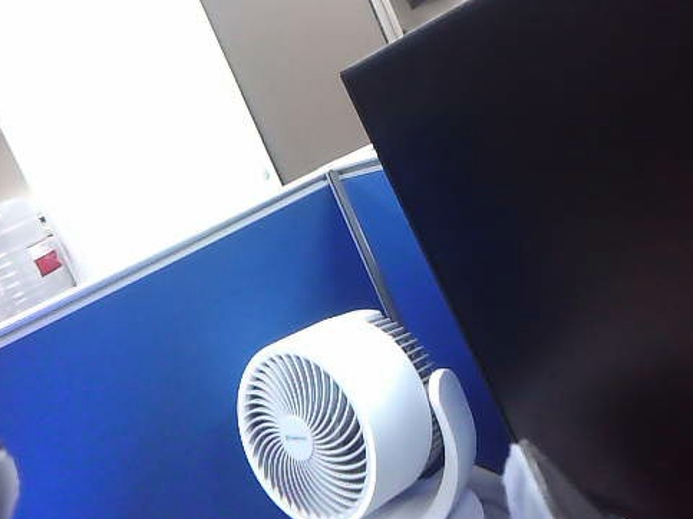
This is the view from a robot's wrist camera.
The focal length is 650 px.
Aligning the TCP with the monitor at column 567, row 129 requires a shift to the right.
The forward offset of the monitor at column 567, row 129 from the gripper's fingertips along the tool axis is 24 cm.
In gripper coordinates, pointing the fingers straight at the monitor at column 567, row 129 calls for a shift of 13 cm to the right and 6 cm down.
